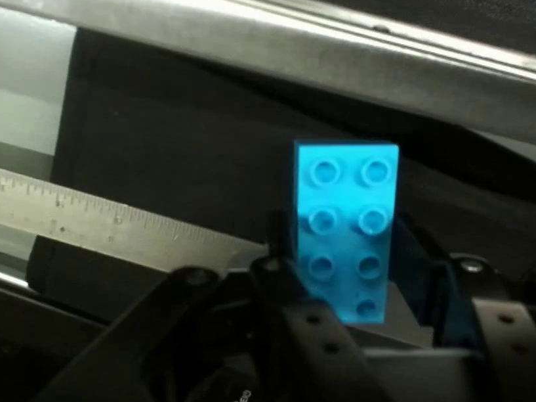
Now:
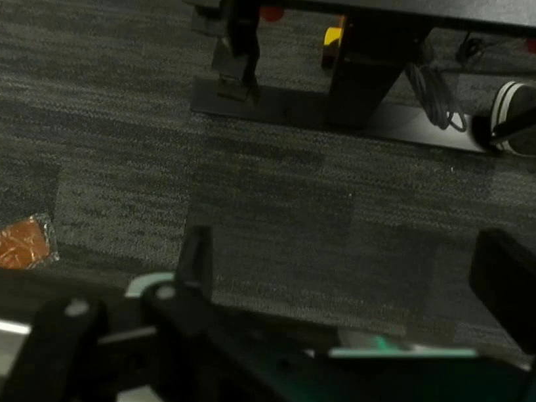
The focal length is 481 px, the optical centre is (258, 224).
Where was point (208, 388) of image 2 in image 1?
on the gripper
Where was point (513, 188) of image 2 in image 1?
out of view
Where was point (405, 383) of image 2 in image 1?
on the gripper
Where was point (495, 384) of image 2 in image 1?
on the gripper
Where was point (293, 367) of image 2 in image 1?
on the gripper
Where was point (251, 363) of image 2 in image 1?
on the gripper
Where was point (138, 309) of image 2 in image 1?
on the gripper
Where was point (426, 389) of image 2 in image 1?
on the gripper
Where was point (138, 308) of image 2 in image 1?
on the gripper
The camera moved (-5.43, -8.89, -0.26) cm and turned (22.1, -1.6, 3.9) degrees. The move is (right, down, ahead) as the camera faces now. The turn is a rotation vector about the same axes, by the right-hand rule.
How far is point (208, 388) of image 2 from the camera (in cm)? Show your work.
Match in image 1: it moves with the camera, so can't triangulate
Estimated depth ≈ 9.7 cm
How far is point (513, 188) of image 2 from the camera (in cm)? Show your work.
Match in image 1: out of view, so can't triangulate
Estimated depth ≈ 108.8 cm
